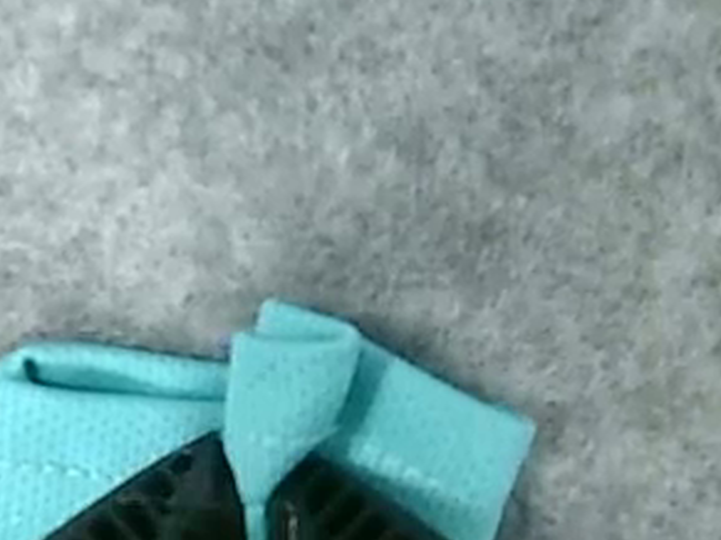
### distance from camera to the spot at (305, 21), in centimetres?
About 11.1 centimetres from the camera.

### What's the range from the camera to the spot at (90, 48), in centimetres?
11.1 centimetres from the camera.

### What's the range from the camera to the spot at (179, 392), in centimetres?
Roughly 11.8 centimetres.

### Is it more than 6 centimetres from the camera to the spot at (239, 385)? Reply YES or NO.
YES

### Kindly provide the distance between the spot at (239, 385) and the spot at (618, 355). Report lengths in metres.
Estimated: 0.041 metres.

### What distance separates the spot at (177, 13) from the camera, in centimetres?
Depth: 11.0 centimetres.

